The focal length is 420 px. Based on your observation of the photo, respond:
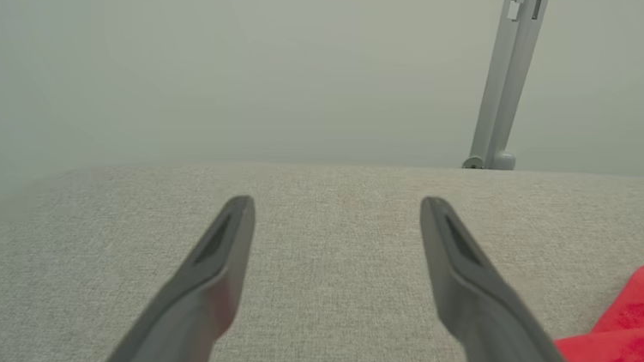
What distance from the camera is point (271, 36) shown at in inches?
25.08

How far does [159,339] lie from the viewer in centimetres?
6.5

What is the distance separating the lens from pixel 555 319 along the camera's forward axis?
0.242 m

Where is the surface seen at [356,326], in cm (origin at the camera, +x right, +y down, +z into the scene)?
(2.0, 8.3, 23.6)

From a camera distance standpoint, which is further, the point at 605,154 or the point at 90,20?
the point at 605,154

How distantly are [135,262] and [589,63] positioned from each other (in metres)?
0.708

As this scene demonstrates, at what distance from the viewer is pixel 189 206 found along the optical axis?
346 millimetres

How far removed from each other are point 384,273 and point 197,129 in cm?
53.2

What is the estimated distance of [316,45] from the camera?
64.2 centimetres

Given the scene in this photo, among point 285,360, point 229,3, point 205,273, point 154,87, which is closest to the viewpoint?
point 205,273

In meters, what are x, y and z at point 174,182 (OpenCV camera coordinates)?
(-0.135, 0.001, 0.383)

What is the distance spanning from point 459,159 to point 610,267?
46.3 centimetres

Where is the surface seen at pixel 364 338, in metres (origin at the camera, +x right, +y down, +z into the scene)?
(0.024, 0.088, 0.229)

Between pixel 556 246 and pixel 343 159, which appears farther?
pixel 343 159

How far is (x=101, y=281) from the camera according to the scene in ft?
0.886

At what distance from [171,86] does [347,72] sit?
0.287 m

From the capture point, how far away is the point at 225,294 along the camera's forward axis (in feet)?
0.262

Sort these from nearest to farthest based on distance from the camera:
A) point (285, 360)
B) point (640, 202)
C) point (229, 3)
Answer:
1. point (285, 360)
2. point (640, 202)
3. point (229, 3)

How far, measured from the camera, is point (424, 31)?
2.058 feet

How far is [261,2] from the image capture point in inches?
24.14

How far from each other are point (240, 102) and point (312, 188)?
1.204ft

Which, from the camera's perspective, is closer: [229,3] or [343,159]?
[229,3]

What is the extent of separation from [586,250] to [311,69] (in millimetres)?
475
